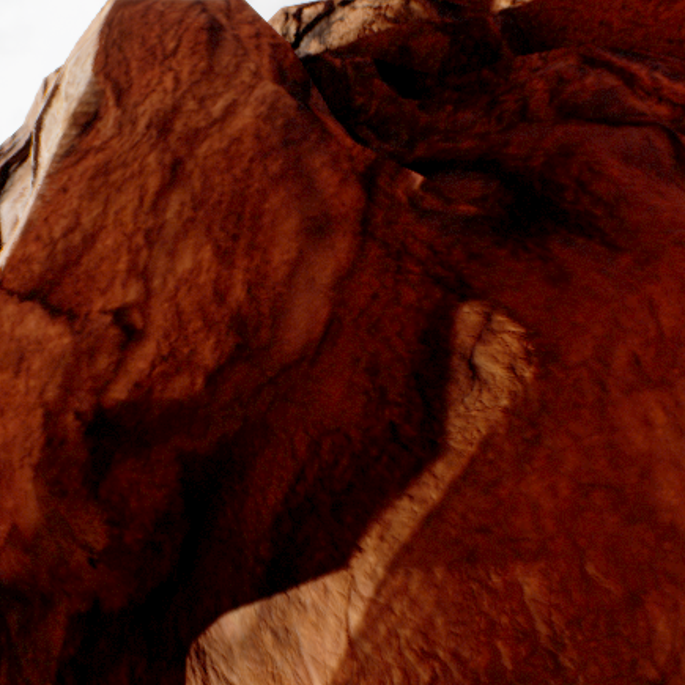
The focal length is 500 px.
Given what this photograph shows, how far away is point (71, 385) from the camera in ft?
9.04

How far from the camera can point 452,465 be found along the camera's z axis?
211 centimetres

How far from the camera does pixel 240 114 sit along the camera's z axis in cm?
342

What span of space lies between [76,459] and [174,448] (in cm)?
54

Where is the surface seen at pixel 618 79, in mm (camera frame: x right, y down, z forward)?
(2086, -2030, 4222)

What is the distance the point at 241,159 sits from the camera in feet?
10.6

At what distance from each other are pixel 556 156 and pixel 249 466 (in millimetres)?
2401

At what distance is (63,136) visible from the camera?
344cm

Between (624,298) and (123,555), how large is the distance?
2885 millimetres

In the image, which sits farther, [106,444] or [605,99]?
[605,99]

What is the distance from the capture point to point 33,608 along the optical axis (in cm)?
297

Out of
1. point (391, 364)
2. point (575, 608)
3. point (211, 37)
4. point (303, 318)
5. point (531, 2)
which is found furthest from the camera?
point (531, 2)

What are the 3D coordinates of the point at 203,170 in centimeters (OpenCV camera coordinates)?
(-91, -111, 318)

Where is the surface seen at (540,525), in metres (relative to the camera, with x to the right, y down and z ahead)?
(0.74, 0.69, 2.01)

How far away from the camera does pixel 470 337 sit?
2.26 meters

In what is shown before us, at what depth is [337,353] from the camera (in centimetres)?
259

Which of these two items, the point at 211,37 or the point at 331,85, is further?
the point at 331,85

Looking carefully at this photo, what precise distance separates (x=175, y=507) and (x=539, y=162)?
9.35 feet

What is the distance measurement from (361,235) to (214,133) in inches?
50.8

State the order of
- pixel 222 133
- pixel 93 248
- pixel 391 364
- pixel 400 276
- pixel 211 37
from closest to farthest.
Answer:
pixel 391 364, pixel 400 276, pixel 93 248, pixel 222 133, pixel 211 37

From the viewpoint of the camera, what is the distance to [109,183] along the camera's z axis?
317 cm

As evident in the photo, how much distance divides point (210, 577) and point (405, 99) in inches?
198

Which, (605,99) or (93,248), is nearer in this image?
(93,248)
